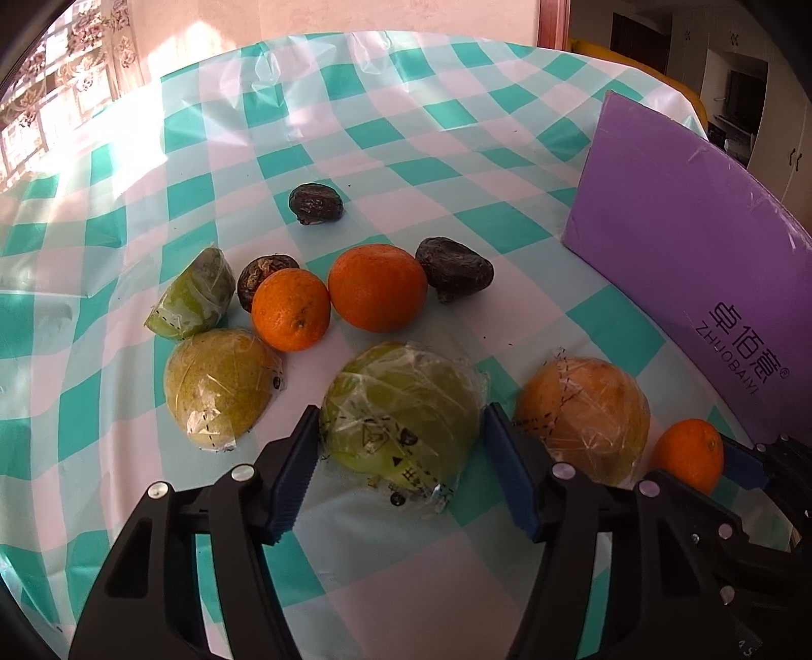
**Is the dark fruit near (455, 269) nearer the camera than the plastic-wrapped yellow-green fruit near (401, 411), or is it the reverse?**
It's the plastic-wrapped yellow-green fruit.

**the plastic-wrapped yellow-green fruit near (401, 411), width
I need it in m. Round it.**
Looks like 0.05m.

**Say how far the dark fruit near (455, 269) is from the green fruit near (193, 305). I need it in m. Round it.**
Roughly 0.13m in a straight line.

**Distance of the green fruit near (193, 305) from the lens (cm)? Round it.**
It's roughly 12cm from the lens.

